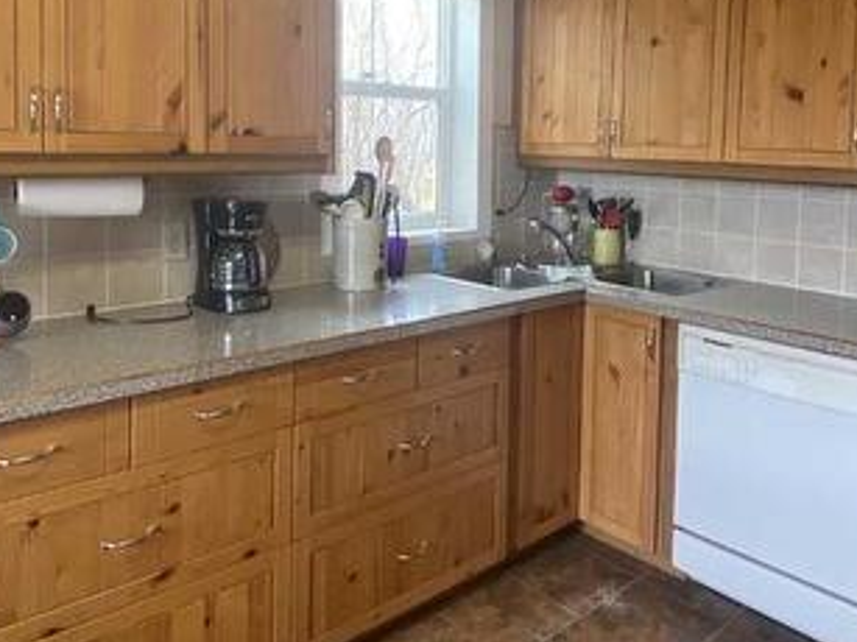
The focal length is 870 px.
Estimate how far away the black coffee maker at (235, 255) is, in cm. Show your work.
Edge pixels: (235, 197), (235, 314)
True span ≈ 31.0 cm
Apparent span = 314 - 197 = 117 px
Depth = focal length · true span / apparent span = 870 · 31.0 / 117 = 230.5 cm
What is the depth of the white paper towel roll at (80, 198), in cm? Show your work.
Edge pixels: (15, 198), (146, 198)
True span ≈ 29.5 cm
Apparent span = 146 - 15 = 131 px
Depth = focal length · true span / apparent span = 870 · 29.5 / 131 = 195.9 cm
